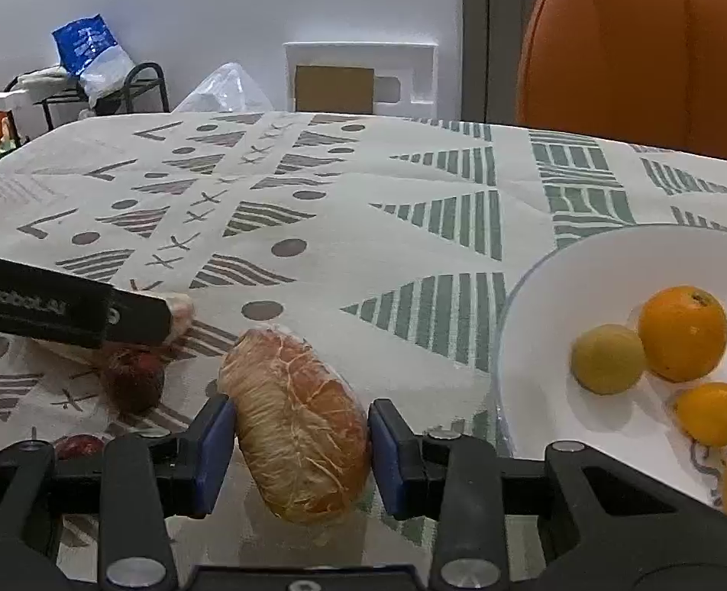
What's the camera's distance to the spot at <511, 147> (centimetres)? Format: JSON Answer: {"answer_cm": 40.0}
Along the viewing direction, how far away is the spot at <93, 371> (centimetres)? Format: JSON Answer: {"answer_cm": 22.4}
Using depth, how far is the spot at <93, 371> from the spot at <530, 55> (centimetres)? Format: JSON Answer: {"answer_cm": 52.7}
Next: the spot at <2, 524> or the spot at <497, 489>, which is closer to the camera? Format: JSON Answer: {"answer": "spot at <2, 524>"}
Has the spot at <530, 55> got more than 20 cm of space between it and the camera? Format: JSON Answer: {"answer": true}
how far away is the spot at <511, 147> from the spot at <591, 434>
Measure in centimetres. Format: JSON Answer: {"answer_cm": 26.6}
